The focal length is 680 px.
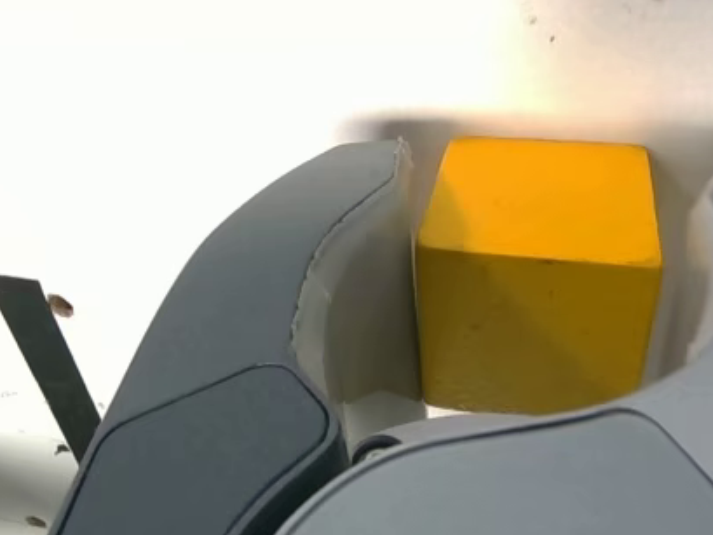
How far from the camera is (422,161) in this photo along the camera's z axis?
0.492ft

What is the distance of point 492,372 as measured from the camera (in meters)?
0.123

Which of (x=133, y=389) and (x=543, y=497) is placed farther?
(x=133, y=389)

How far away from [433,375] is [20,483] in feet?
0.786

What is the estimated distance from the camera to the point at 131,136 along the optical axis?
0.548 ft

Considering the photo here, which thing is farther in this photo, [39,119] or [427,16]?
[39,119]

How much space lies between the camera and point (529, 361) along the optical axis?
0.119 metres

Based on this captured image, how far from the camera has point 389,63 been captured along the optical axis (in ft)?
0.450

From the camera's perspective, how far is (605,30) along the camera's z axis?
12.1 cm

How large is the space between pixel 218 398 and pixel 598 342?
2.65 inches

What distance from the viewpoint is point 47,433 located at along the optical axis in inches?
10.46

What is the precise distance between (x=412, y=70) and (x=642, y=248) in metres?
0.059

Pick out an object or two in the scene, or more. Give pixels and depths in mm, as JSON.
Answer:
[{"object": "yellow cube", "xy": [543, 269], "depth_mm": 108}]

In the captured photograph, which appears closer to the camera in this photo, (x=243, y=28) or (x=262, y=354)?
(x=262, y=354)

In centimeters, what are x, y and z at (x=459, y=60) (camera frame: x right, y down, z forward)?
(2.1, -4.2, 13.3)

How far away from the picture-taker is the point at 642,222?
0.112 m

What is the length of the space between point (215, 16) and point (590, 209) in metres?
0.086

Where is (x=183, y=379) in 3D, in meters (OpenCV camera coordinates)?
(-0.019, 0.012, 0.078)
